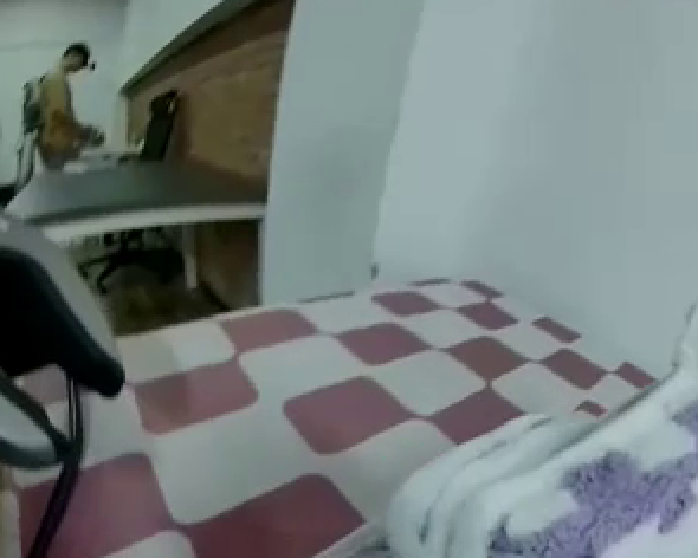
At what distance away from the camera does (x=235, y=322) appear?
1.168 ft

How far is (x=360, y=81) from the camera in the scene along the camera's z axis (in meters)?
0.571

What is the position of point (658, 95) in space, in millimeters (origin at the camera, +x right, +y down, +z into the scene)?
(384, -279, 362)

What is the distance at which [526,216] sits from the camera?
538 mm

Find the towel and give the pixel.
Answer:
(640, 474)

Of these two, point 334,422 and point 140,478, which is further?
point 334,422

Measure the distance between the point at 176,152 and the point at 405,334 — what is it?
8.781ft

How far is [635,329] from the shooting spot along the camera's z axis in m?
0.393

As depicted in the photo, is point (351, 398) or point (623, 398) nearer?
point (351, 398)

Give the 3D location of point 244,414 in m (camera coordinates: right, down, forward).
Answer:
(-0.074, 0.089, 0.236)

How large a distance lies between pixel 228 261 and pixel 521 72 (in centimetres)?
162.8

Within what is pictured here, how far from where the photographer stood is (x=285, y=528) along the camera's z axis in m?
0.156

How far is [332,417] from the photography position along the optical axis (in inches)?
9.42

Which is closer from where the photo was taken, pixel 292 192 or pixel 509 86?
pixel 509 86

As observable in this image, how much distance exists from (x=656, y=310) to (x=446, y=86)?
0.445 metres

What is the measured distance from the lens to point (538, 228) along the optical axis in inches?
20.51

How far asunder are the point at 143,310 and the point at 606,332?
7.699 ft

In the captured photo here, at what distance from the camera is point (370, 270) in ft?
1.909
